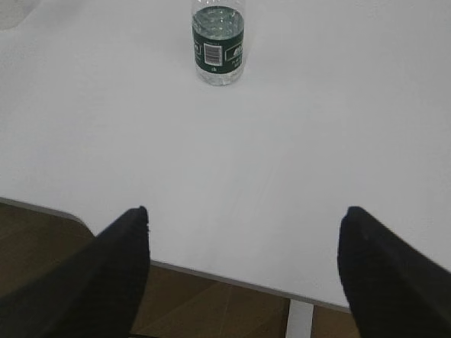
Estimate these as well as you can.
**Quick one: lateral offset from the jaws to the bottle located at (217,6)? Round it.**
2 cm left

**What up/down adjustment of the end effector, in its own frame, centers it on the bottle located at (217,6)? Round it.**
4 cm up

**Along the gripper's forward direction, how far do the fingertips have left to the bottle located at (217,6)? Round it.**
approximately 31 cm

